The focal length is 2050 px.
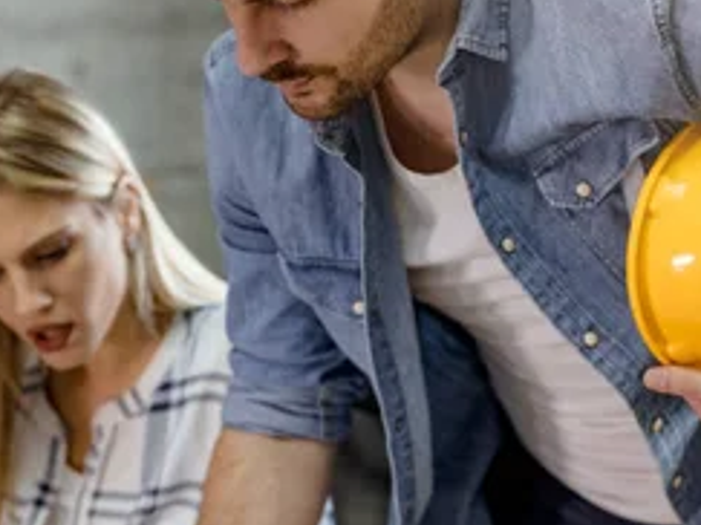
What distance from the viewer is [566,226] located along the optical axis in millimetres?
1675

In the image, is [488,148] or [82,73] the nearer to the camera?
[488,148]

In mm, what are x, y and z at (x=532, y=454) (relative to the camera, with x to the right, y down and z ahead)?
(175, 184, 1958)

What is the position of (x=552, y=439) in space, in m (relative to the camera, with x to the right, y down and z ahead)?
(0.19, 0.16, 1.89)

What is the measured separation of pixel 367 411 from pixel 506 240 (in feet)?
1.32

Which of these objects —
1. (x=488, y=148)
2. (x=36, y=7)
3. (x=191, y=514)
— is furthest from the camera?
(x=36, y=7)

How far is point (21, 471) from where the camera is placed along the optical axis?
2.22m

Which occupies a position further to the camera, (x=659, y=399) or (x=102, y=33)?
(x=102, y=33)

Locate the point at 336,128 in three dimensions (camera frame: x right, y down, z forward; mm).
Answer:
(-12, -109, 1678)

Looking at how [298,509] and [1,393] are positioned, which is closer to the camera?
[298,509]

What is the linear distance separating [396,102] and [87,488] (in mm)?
634

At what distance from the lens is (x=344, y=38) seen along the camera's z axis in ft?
4.96

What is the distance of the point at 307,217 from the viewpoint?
1.77 m

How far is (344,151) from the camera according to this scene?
169cm

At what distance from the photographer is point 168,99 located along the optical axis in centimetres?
344

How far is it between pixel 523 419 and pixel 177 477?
1.29ft

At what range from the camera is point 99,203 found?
216 cm

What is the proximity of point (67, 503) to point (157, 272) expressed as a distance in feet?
0.87

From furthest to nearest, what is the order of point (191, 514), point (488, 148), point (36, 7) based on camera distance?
point (36, 7)
point (191, 514)
point (488, 148)

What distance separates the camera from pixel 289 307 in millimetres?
1842

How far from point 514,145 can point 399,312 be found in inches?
8.4

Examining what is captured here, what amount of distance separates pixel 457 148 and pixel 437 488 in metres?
0.38

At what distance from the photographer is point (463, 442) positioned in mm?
1914
